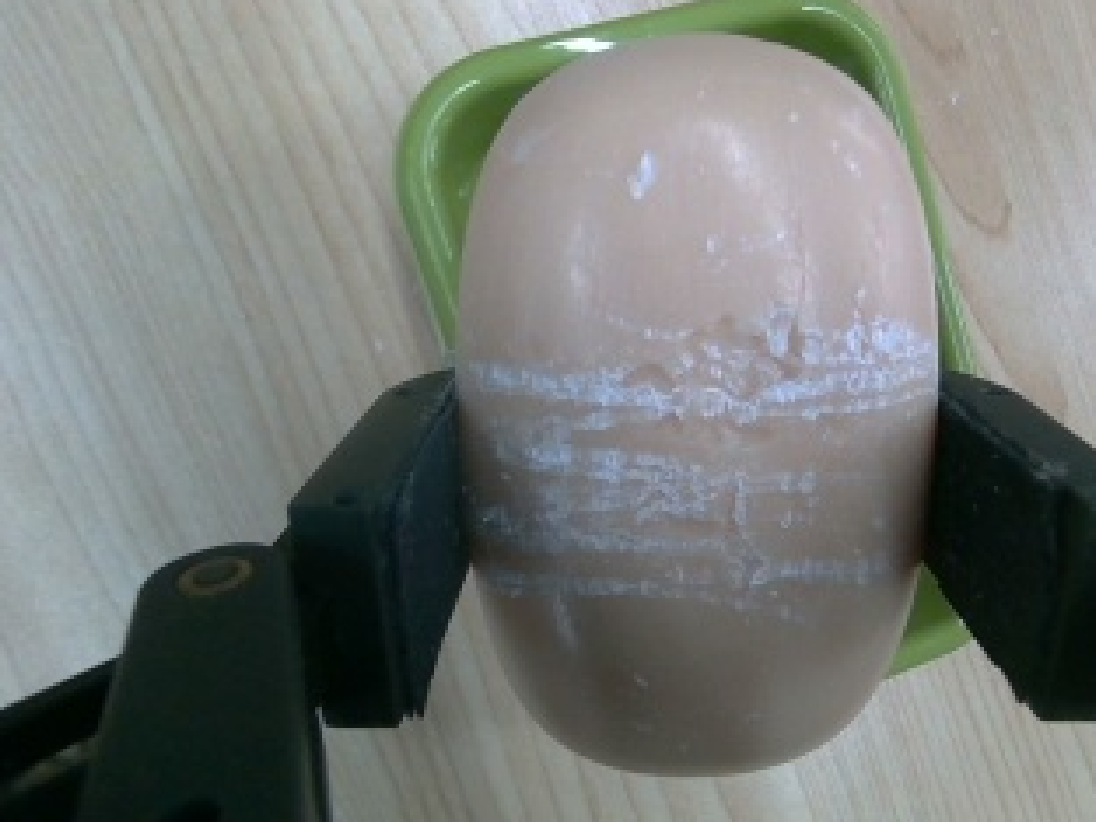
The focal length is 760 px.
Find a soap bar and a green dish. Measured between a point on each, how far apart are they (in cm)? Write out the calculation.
Soap bar: pixel (698, 355), depth ~ 7.2 cm
Green dish: pixel (856, 54), depth ~ 13.8 cm
Difference across the image ~ 6.7 cm
Depth difference = 13.8 - 7.2 = 6.6 cm
Distance = sqrt(difference across the image**2 + depth difference**2) = sqrt(6.7**2 + 6.6**2) = 9.4 cm
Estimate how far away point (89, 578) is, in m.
0.150
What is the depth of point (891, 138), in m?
0.080
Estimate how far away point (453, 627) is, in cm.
16.3
